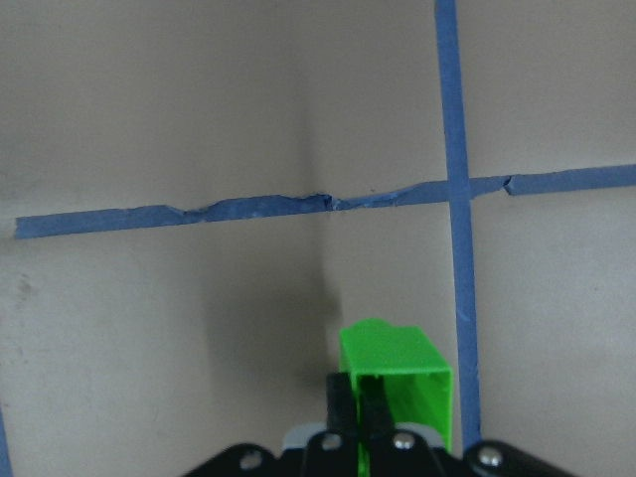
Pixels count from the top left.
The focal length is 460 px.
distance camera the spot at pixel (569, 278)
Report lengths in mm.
227mm

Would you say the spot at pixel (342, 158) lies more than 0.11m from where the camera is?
yep

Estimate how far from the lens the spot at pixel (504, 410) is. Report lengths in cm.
23.5cm

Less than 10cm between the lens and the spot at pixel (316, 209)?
nope

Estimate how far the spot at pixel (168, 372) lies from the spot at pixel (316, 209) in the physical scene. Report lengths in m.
0.109m

